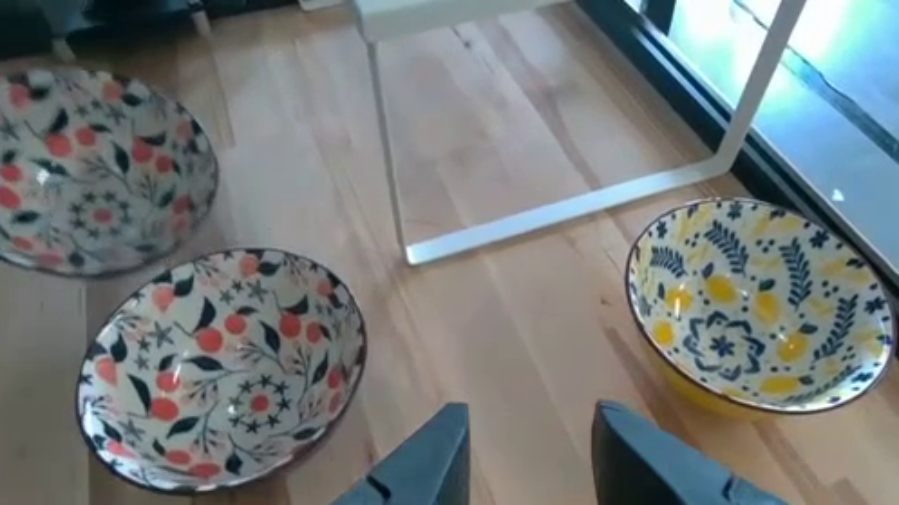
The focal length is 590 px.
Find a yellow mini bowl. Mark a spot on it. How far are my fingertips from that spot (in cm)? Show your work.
Where the fingertips would meet: at (539, 425), depth: about 10.9 cm
Yellow mini bowl: at (757, 321), depth: about 31.1 cm
Ahead = object depth - fingertip depth = 31.1 - 10.9 = 20.2 cm
Right of the fingertips: about 13.5 cm
Down from the fingertips: about -2.1 cm
Distance = sqrt(ahead^2 + right^2 + down^2) = sqrt(20.2^2 + 13.5^2 + (-2.1)^2) = 24.4 cm
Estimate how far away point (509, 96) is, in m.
0.44
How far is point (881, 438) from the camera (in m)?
0.29
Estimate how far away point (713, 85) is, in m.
0.41
